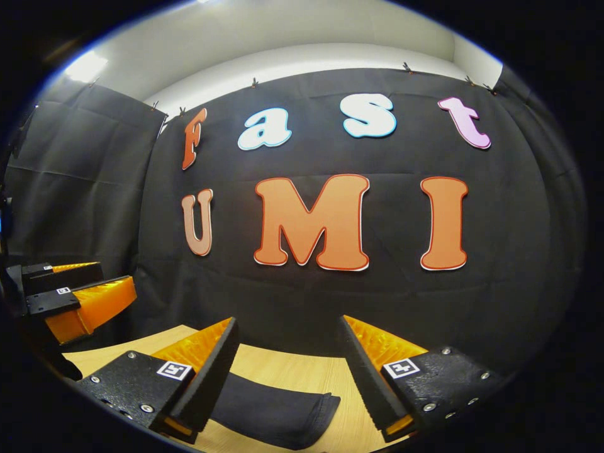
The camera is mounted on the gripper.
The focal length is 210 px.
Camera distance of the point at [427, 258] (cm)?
47.7 cm
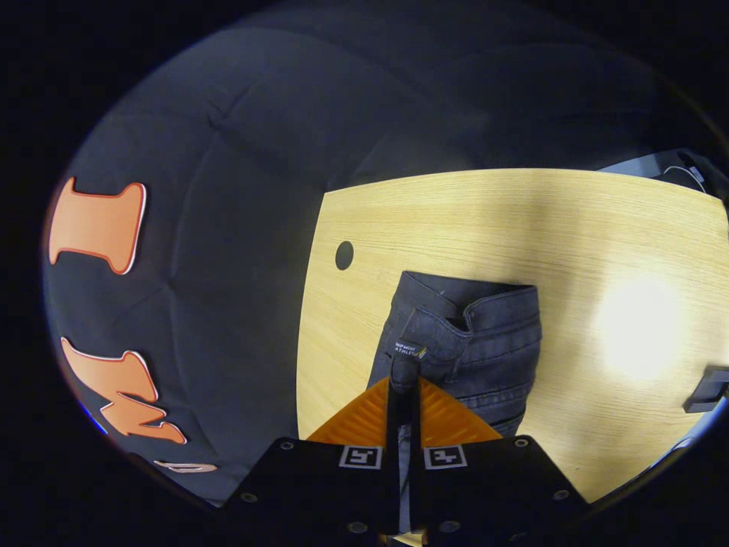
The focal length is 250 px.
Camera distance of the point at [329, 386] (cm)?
44.1 cm
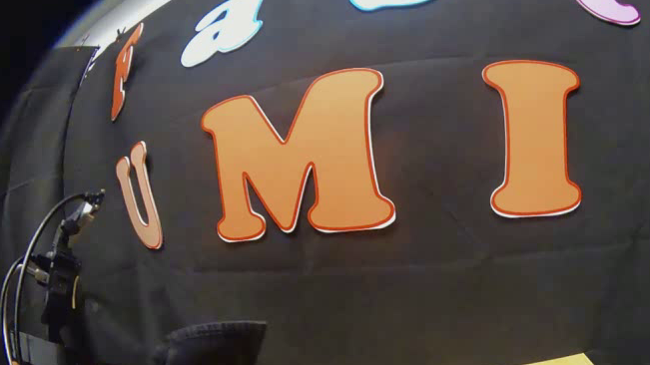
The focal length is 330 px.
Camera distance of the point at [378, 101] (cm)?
49.2 cm
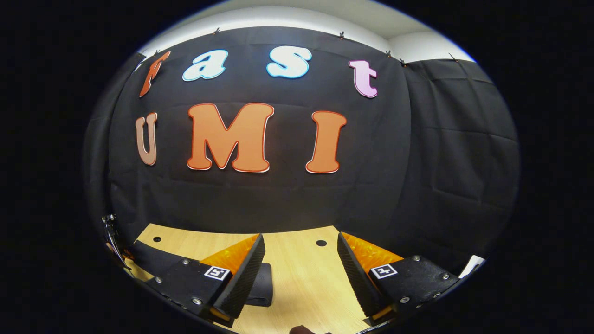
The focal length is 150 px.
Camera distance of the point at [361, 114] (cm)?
60.7 cm
